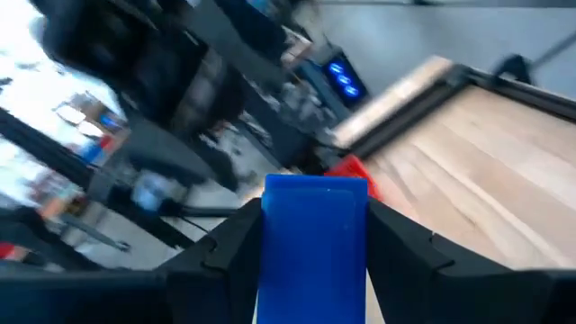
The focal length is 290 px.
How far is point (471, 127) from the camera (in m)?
0.512
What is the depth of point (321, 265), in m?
0.091
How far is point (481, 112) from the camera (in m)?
0.520
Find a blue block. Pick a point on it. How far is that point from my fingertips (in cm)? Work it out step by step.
Where the fingertips would meet: pixel (315, 210), depth ≈ 10.9 cm
Blue block: pixel (312, 271), depth ≈ 9.1 cm
Ahead = object depth - fingertip depth = 9.1 - 10.9 = -1.8 cm
Right of the fingertips ≈ -0.2 cm
Down from the fingertips ≈ 1.6 cm
Total distance = √(ahead² + right² + down²) = √((-1.8)² + (-0.2)² + 1.6²) = 2.4 cm
